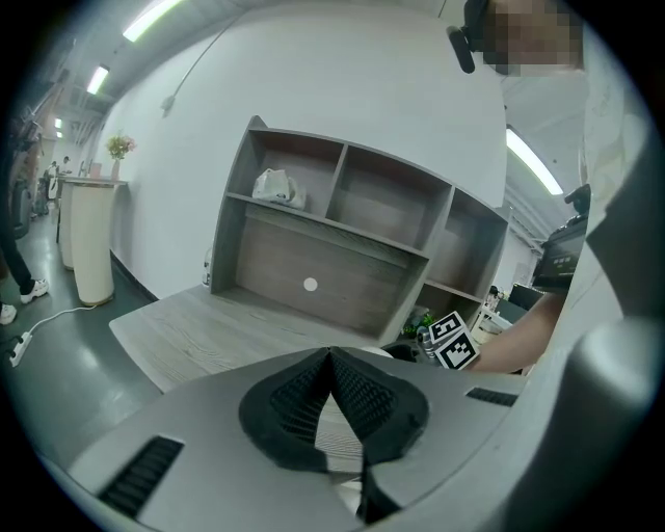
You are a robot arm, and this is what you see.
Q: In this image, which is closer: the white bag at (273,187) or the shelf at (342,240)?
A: The white bag
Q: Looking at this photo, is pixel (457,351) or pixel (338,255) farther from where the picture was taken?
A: Pixel (338,255)
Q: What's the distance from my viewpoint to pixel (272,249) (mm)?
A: About 552 mm
